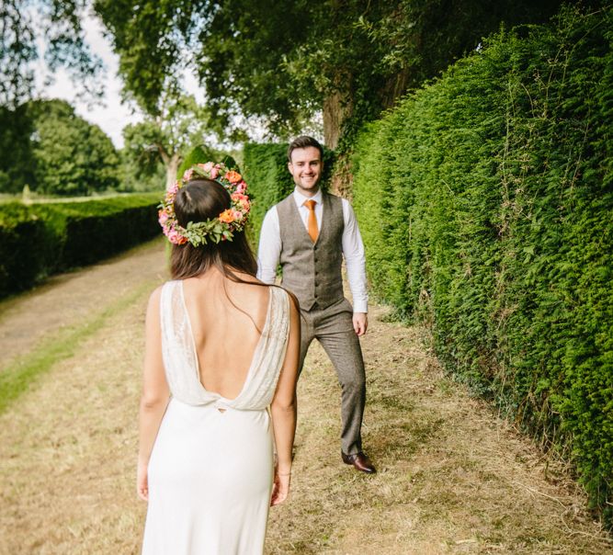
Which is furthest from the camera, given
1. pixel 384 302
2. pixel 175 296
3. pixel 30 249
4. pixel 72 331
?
pixel 30 249

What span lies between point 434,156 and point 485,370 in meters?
2.24

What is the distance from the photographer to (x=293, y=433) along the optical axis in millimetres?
2213

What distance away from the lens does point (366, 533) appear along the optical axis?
10.9 feet

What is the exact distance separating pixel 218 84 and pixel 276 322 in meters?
13.8

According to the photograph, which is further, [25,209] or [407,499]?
[25,209]

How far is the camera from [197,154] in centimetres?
1351

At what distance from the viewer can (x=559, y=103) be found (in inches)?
134

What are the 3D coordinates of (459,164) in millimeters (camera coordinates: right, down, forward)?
(1381, -1027, 4738)

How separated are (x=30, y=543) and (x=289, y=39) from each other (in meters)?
11.3

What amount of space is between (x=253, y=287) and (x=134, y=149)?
146 feet

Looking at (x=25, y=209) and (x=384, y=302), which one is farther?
(x=25, y=209)

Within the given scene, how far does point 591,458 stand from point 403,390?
243 centimetres

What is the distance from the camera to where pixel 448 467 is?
3.93 metres

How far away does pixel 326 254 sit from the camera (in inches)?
150

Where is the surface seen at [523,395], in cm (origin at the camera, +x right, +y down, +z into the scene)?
(167, 91, 402)

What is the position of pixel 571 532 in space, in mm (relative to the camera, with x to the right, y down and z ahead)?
(1554, 1498, 3074)

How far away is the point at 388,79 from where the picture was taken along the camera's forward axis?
31.7ft

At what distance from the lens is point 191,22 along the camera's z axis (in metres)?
12.9

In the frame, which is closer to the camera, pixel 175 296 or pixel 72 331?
pixel 175 296

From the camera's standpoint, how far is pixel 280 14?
11.7 m

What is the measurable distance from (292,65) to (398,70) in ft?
6.07

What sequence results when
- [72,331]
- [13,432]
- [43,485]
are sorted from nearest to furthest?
[43,485], [13,432], [72,331]
